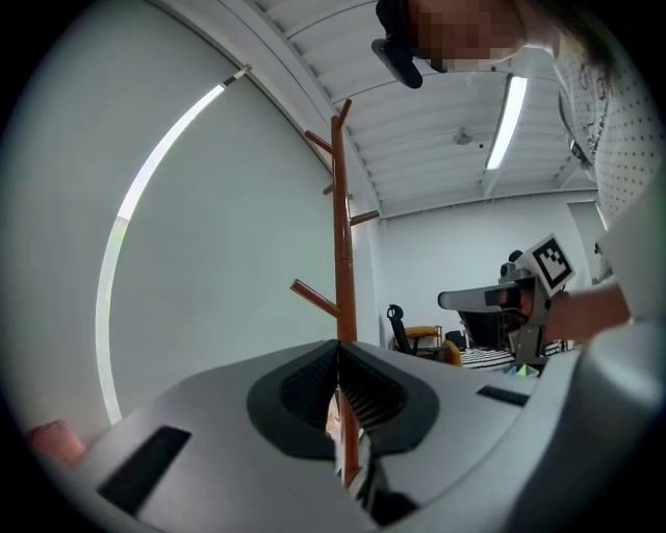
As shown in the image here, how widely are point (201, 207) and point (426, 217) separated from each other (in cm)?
294.4

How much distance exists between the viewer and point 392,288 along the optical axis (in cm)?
245.5

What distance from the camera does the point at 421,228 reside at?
2437 millimetres

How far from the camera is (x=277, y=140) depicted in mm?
855

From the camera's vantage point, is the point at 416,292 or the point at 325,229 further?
the point at 416,292

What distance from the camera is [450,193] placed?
2.187 metres

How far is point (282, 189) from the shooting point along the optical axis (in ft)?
2.859

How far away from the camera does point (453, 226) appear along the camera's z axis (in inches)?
86.12

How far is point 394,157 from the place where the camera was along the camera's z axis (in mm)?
1692

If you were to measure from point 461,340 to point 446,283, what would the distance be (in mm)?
861

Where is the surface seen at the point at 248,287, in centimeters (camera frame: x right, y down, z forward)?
(-35.3, 9.3, 59.5)

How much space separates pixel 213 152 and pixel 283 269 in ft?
2.087

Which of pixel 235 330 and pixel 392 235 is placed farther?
pixel 392 235

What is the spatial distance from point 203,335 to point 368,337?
1.489 m

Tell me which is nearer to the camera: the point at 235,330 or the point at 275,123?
the point at 235,330

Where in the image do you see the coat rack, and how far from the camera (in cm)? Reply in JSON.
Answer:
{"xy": [339, 238], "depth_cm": 28.3}

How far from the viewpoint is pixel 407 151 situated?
62.06 inches

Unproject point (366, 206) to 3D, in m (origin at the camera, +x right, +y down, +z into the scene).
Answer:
(0.408, -0.734, 1.871)
